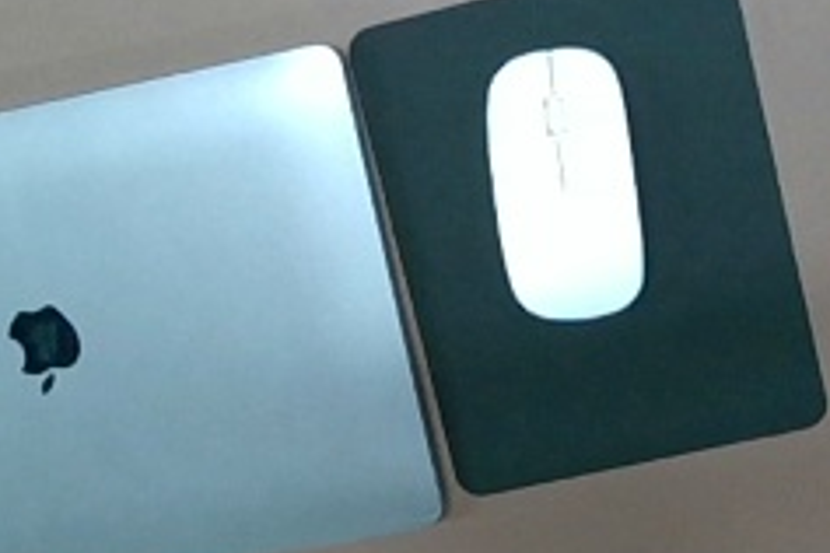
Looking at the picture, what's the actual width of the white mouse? 57 mm
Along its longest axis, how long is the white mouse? 115 mm
